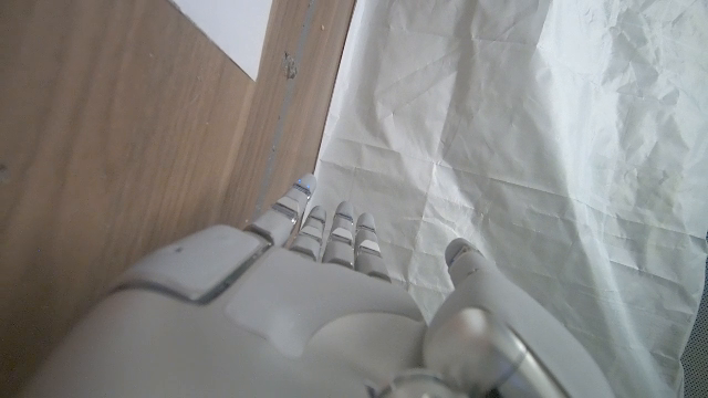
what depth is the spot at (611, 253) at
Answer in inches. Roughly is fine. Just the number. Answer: 21
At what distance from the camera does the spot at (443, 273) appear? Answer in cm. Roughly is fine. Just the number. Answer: 54
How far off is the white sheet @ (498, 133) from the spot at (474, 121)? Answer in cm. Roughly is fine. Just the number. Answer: 5
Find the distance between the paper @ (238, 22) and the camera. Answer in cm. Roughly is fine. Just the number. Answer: 17
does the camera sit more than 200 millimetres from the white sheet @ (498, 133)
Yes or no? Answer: yes
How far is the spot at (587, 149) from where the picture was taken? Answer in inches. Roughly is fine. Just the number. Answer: 20
